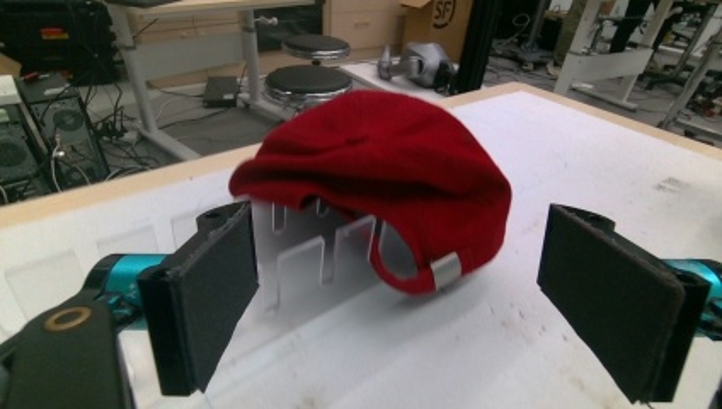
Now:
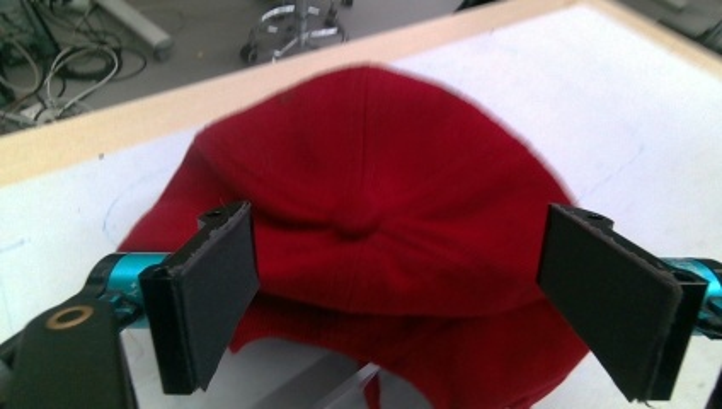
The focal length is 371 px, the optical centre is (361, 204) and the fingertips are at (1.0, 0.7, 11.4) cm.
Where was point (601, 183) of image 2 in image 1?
[537, 183]
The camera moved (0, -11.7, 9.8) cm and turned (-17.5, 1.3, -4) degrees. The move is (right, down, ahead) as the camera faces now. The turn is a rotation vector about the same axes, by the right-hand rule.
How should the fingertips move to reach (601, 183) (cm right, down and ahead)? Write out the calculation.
Same point in image 1: (537, 183)
Lens distortion: small
With the camera's turn undone = (537, 183) rotated by (17.5, -1.3, 4) degrees = (542, 78)
Disparity in y = 78 - 183 = -105 px
Pixels from centre = 78 - 204 = -126 px
Depth = (focal length * move down - pixels from centre * move ahead) / disparity = (371 * (-11.7) - (-126) * 9.8) / (-105) = (-4340.7 - (-1234.8)) / (-105) = -3105.9 / (-105) = 29.6 cm
Right of the camera: about 19.4 cm
Down from the camera: about -1.7 cm
From the fingertips = (right, down, depth) - fingertips = (19.4, -1.7, 29.6) - (1.0, 0.7, 11.4) = (18.4, -2.4, 18.2) cm
Would closing now pinch that exact spot? no
